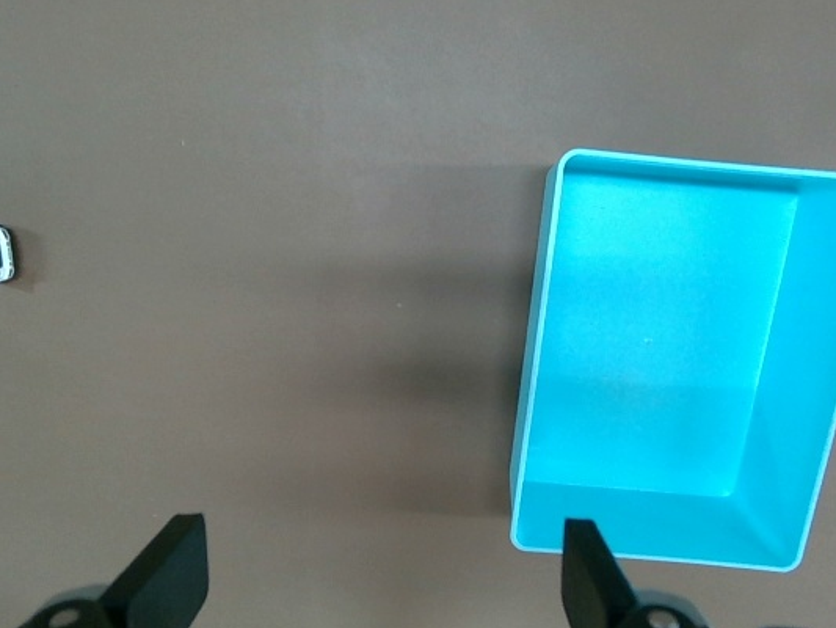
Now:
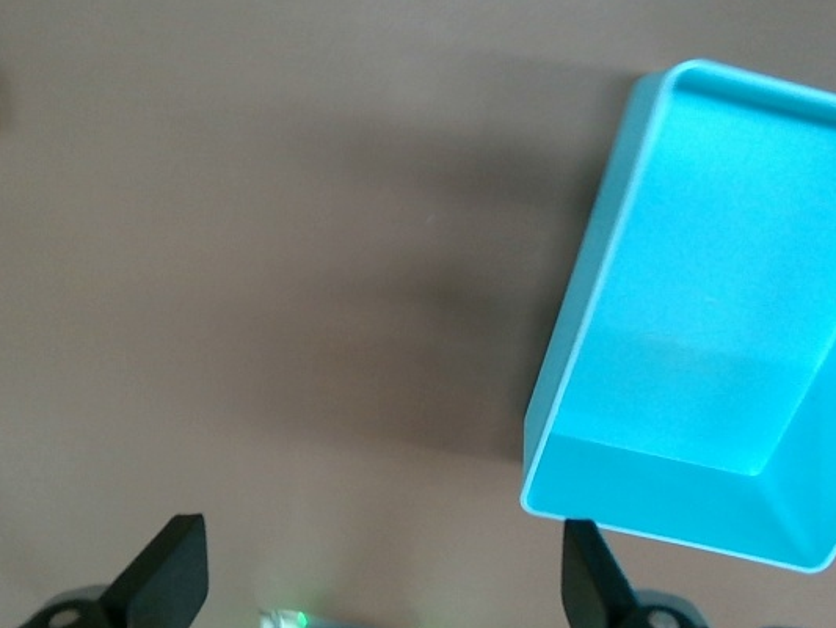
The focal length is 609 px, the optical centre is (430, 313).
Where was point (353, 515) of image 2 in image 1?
[369, 593]
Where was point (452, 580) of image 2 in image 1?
out of view
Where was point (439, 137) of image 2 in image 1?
[395, 240]
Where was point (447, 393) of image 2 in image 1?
[437, 459]
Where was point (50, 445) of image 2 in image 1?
[83, 564]
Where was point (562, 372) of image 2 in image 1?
[526, 418]
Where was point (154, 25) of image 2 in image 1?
[158, 186]
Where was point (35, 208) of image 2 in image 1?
[65, 345]
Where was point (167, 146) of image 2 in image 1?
[173, 279]
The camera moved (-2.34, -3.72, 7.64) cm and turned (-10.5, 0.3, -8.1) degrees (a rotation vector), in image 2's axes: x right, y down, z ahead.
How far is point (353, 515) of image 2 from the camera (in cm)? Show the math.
Match in image 1: (369, 593)
Lens distortion: small
Corrected for the turn = (369, 593) rotated by (10.5, -0.3, 8.1) degrees = (341, 457)
Disparity in y = 457 - 515 = -58 px
Pixels from centre = 457 - 313 = 144 px
Depth = (focal length * move down - pixels from centre * move ahead) / disparity = (609 * (-3.72) - 144 * 7.64) / (-58) = (-2265.48 - 1100.16) / (-58) = -3365.64 / (-58) = 58.0 cm
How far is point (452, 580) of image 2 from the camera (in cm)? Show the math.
Match in image 1: out of view, so can't triangulate
Depth by eye: about 61.5 cm
